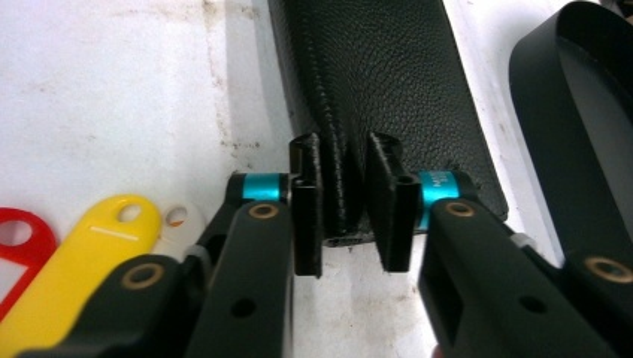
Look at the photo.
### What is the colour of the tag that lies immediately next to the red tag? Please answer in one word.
Yellow

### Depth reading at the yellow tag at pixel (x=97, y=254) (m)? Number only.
0.082

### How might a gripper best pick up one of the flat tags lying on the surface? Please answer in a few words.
Pinch it gently by opposite edges

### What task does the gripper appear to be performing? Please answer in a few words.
Grasping a black leather-like item

